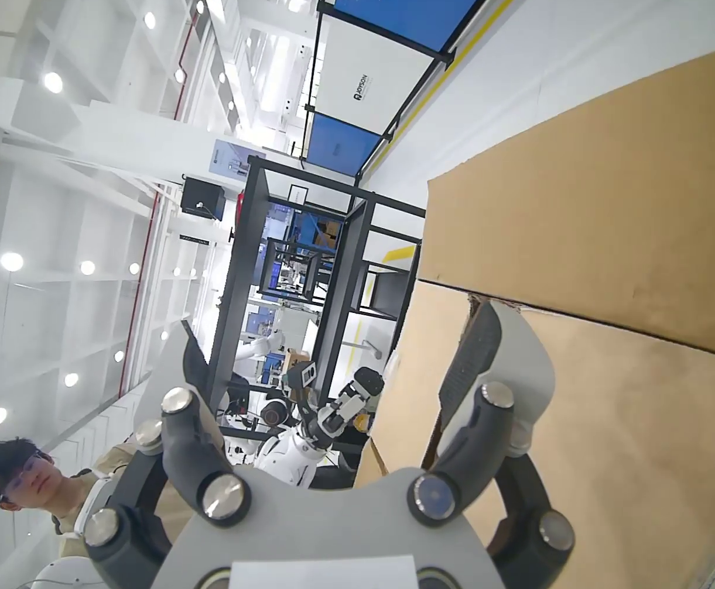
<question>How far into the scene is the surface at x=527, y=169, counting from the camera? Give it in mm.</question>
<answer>The surface at x=527, y=169 sits about 192 millimetres away.</answer>
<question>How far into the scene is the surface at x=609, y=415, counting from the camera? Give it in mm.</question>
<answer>The surface at x=609, y=415 sits about 127 millimetres away.</answer>
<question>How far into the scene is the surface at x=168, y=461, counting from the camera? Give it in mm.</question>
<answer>The surface at x=168, y=461 sits about 63 millimetres away.</answer>
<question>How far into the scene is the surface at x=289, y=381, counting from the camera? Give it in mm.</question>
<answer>The surface at x=289, y=381 sits about 490 millimetres away.</answer>
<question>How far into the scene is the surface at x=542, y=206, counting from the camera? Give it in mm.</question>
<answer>The surface at x=542, y=206 sits about 181 millimetres away.</answer>
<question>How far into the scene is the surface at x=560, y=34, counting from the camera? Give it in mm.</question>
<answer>The surface at x=560, y=34 sits about 1212 millimetres away.</answer>
